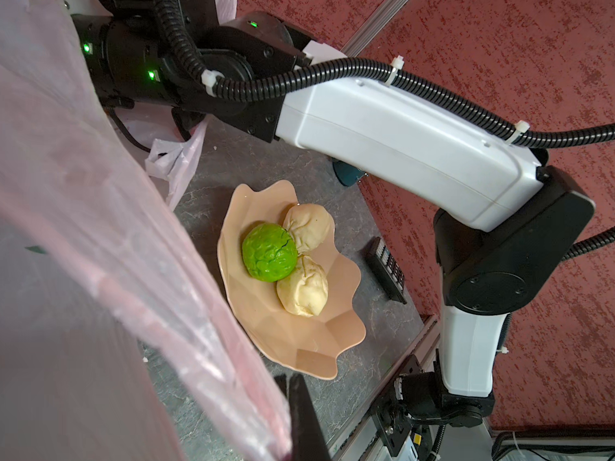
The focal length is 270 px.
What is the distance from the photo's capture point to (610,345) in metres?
0.581

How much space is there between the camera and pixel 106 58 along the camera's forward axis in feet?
0.627

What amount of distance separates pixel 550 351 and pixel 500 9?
0.705 metres

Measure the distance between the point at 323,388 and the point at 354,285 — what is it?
14.5 centimetres

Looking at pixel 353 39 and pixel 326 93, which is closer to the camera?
pixel 326 93

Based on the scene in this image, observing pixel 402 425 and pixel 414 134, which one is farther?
pixel 402 425

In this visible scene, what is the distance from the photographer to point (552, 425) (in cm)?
64.4

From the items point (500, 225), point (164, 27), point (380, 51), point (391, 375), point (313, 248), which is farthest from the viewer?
point (380, 51)

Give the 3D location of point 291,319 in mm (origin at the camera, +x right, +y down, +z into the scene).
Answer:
(-23, 114, 377)

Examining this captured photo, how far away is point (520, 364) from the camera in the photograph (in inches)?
26.27

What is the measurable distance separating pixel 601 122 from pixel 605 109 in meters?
0.021

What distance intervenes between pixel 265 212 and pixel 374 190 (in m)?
0.509

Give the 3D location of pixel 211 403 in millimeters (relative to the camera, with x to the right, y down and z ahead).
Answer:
(-23, 38, 63)

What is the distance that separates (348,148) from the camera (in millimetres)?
207

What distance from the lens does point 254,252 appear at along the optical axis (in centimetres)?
33.3

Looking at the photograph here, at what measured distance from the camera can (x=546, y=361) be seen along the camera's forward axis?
2.100 feet

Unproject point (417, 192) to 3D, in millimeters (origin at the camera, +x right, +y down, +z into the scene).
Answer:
(85, -27, 222)

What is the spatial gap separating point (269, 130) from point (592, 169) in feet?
2.256

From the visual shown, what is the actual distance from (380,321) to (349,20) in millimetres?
717

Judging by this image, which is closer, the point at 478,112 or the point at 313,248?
the point at 478,112

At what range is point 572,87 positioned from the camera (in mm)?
580

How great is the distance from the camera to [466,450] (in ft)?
1.923

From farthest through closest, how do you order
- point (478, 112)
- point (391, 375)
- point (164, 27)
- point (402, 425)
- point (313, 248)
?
point (391, 375) → point (402, 425) → point (313, 248) → point (478, 112) → point (164, 27)
